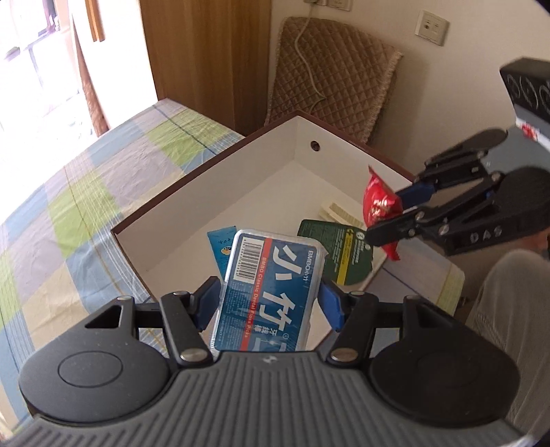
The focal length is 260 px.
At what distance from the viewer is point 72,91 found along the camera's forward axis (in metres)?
1.962

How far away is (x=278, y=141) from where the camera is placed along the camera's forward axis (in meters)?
0.417

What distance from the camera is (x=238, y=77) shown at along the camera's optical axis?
838 millimetres

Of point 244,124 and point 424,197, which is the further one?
point 244,124

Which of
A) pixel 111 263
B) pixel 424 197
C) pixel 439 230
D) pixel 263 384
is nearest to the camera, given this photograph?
pixel 263 384

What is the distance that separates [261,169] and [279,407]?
1.339 ft

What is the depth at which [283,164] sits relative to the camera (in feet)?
1.562

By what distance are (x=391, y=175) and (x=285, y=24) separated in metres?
0.701

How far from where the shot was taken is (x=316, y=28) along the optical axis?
0.643 meters

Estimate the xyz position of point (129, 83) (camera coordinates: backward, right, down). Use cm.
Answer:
(-68.9, -47.9, -46.4)

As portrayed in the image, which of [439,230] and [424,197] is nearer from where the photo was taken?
[439,230]

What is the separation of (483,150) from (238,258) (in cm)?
20.7

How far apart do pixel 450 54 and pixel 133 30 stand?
0.870 metres

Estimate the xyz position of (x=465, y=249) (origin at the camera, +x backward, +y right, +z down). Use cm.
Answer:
(-11.7, 11.4, 1.7)

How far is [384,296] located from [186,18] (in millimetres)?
804

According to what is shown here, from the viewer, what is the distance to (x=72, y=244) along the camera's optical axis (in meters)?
0.371

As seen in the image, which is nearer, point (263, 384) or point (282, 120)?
point (263, 384)

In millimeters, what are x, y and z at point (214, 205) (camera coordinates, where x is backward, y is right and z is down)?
(-391, -86, -22)

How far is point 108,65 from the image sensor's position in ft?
2.342

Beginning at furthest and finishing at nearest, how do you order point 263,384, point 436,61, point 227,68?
point 227,68 > point 436,61 > point 263,384

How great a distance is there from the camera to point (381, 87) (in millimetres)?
623

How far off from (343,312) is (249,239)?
6.9 centimetres

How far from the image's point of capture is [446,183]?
0.180 m
